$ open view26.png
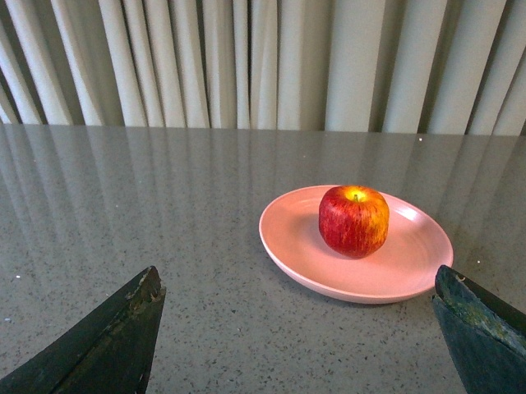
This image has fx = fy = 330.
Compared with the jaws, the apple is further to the right in the image.
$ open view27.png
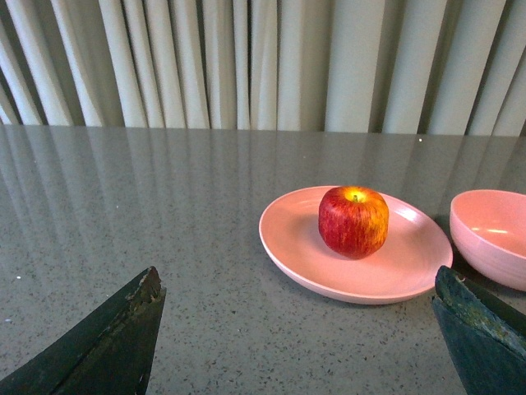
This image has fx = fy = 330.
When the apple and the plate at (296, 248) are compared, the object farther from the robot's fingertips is the plate.
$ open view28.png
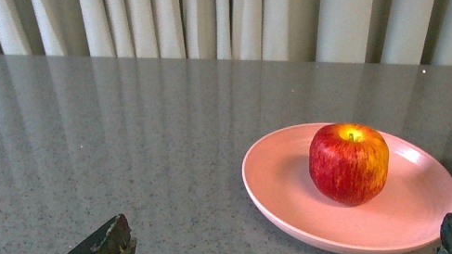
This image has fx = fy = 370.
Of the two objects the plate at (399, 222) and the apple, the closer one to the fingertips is the apple.
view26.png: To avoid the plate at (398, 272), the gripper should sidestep left.
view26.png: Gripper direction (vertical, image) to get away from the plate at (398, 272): up.
